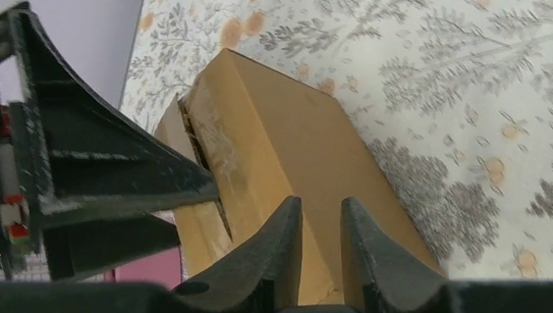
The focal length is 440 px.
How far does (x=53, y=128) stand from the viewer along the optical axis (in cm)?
20.9

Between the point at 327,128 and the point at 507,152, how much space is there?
121 millimetres

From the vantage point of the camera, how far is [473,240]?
0.883 feet

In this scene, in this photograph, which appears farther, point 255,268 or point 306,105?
point 306,105

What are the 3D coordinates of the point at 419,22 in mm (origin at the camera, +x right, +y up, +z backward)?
(110, 103, -329)

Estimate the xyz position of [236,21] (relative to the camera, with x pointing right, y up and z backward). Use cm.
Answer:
(-4.4, 15.3, -50.6)

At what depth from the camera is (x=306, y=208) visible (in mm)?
228

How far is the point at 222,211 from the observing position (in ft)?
0.858

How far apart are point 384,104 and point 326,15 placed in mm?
117

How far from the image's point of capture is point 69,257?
0.909 ft

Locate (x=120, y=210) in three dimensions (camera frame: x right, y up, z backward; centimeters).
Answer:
(-6.9, -2.4, -20.5)

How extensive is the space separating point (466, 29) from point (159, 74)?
0.430 metres

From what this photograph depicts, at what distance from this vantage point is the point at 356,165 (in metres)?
0.304

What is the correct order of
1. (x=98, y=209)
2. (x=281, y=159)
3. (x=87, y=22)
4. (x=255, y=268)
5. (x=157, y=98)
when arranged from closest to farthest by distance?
(x=255, y=268) → (x=98, y=209) → (x=281, y=159) → (x=157, y=98) → (x=87, y=22)

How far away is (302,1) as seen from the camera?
431mm

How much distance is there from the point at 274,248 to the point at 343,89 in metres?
0.291

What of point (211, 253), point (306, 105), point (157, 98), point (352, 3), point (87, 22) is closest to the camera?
point (211, 253)

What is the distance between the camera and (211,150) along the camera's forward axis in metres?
0.280

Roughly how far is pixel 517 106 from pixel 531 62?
0.095ft

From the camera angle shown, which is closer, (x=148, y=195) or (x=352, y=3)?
(x=148, y=195)

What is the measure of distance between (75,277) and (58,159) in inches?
4.30

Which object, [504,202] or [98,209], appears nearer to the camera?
[98,209]

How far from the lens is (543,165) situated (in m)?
0.246
